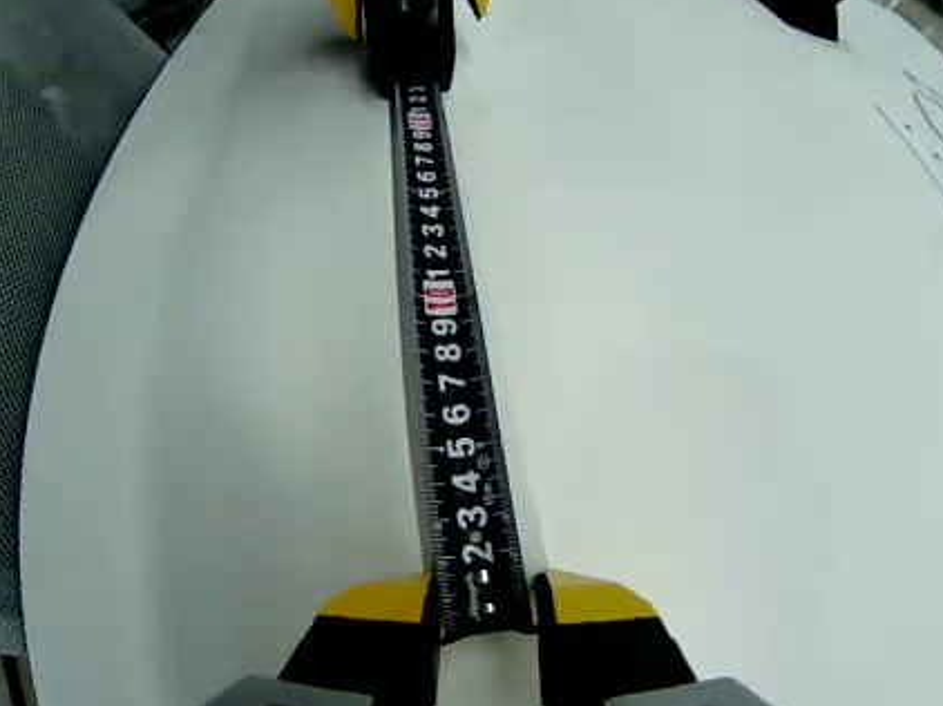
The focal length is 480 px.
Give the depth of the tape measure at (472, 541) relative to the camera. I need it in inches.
4.7 inches
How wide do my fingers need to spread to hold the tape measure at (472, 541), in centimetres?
2.5 centimetres
